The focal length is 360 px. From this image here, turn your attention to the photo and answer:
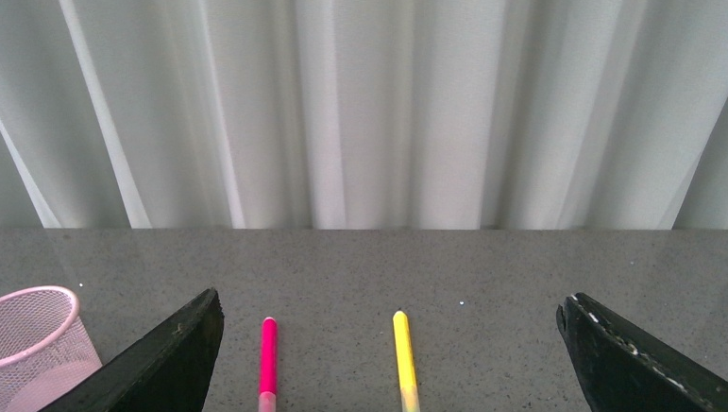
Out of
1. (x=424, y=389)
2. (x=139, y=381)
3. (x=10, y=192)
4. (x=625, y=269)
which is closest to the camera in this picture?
(x=139, y=381)

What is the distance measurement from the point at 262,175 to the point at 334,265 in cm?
18.4

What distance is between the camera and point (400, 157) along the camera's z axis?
0.564 m

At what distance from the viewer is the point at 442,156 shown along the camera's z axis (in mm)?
538

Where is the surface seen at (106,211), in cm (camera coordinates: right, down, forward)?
(-44.2, 0.9, 59.2)

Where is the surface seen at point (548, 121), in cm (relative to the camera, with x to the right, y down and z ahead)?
(26.3, -12.1, 52.1)

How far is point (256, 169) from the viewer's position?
0.546 m

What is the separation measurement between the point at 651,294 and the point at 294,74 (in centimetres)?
55.4

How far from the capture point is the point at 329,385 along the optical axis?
0.340m

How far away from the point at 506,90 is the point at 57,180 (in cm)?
69.7

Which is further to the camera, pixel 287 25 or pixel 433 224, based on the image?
pixel 433 224

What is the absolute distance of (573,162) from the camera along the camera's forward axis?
1.719ft

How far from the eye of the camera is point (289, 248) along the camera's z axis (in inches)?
20.98

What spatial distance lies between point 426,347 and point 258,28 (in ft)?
1.452

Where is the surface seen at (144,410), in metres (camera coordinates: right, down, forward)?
(-0.039, 0.036, 0.061)

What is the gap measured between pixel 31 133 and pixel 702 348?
2.947 feet

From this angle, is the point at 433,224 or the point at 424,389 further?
the point at 433,224

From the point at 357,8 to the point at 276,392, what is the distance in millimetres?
440

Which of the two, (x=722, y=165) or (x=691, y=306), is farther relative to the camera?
(x=722, y=165)

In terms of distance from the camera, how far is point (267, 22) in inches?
18.46

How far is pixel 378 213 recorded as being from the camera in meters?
0.601

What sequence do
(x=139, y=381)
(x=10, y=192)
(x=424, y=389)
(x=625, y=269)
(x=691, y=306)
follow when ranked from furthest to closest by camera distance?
(x=10, y=192) > (x=625, y=269) > (x=691, y=306) > (x=424, y=389) > (x=139, y=381)

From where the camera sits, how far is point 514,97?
53.1cm
